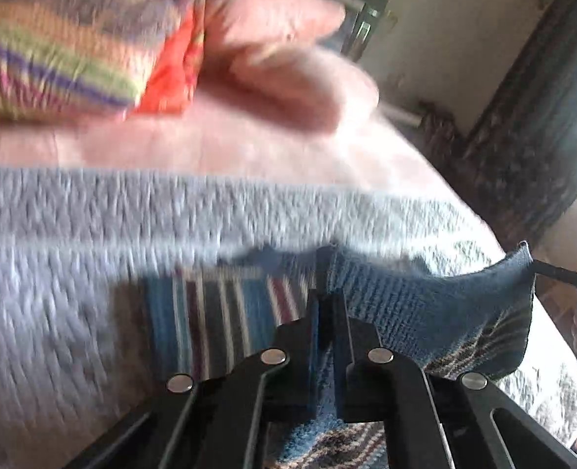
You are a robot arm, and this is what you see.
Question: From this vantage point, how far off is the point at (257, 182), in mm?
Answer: roughly 553 mm

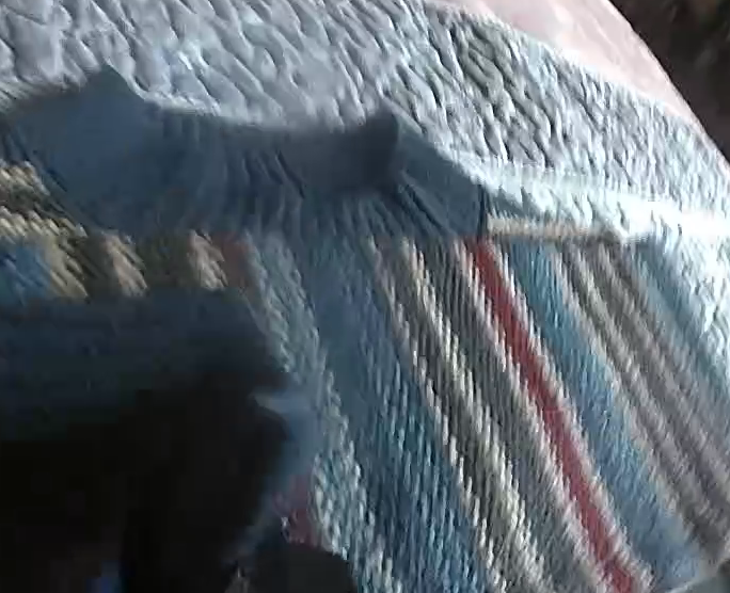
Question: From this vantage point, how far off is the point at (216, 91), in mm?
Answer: roughly 262 mm

